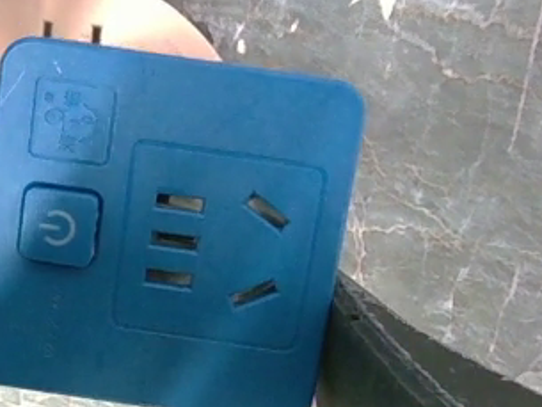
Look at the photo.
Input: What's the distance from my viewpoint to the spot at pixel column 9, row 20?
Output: 18.9 cm.
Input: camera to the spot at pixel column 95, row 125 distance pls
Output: 11.9 cm.
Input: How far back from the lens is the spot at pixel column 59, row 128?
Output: 11.9 cm.
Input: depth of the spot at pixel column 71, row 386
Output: 12.6 cm.
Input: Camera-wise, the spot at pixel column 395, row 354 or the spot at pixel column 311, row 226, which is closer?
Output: The spot at pixel column 395, row 354.
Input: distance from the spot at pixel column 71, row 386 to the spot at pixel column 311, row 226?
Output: 4.8 cm.
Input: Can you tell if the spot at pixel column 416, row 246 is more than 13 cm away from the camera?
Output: Yes.
